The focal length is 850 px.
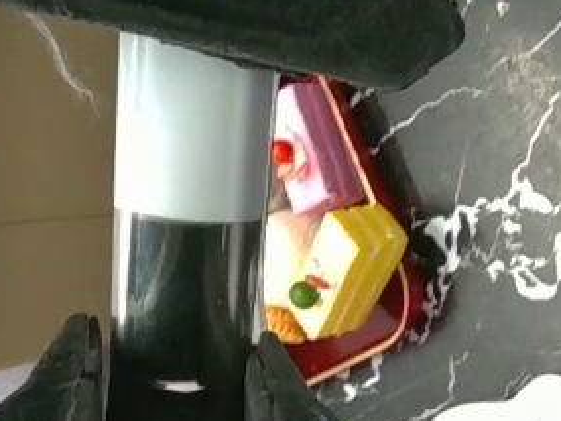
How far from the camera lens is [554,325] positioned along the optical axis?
15.19 inches

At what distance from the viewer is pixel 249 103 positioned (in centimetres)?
11.7

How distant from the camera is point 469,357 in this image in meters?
0.42

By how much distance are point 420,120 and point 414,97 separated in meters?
0.01

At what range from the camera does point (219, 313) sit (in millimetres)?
122

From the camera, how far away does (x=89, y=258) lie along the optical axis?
2.036 ft

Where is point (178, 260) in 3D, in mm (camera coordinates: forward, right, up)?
(120, -15, -7)

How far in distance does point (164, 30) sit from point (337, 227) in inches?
12.11

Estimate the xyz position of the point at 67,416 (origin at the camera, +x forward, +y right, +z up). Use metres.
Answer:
(0.095, -0.025, -0.024)

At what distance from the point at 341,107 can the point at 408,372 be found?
14.3 centimetres

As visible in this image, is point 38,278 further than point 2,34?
Yes

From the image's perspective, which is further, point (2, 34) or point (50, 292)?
point (50, 292)

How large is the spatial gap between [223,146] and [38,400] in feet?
0.14

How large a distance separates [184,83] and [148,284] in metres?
0.03

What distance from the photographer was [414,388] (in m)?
0.45

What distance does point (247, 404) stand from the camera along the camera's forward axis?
0.337ft

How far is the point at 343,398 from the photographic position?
48.5cm

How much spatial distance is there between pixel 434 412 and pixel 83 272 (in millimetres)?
291

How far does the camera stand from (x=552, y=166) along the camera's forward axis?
38.3 cm

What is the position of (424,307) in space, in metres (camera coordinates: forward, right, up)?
(0.439, 0.071, -0.050)
